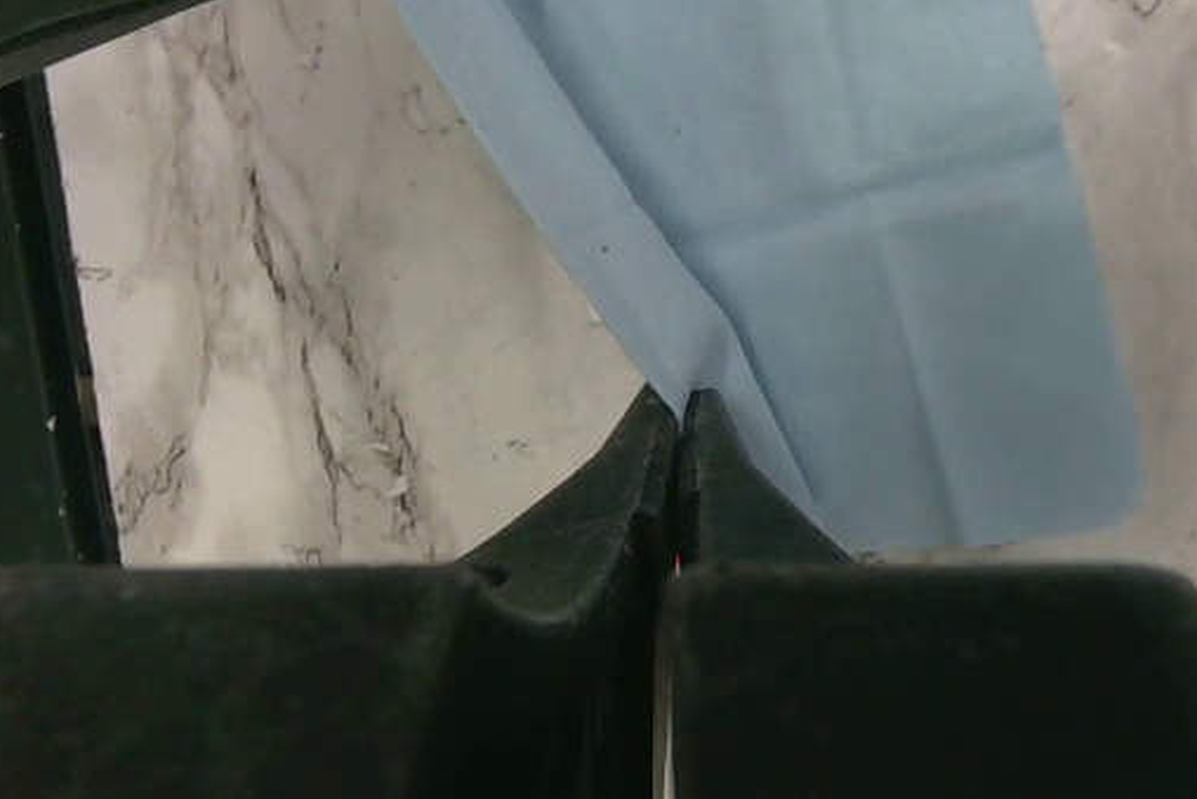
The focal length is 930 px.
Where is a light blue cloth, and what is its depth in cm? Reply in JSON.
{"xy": [731, 38], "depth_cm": 16.0}
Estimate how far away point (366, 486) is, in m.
0.209
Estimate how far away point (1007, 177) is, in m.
0.147
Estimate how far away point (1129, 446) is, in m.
0.147
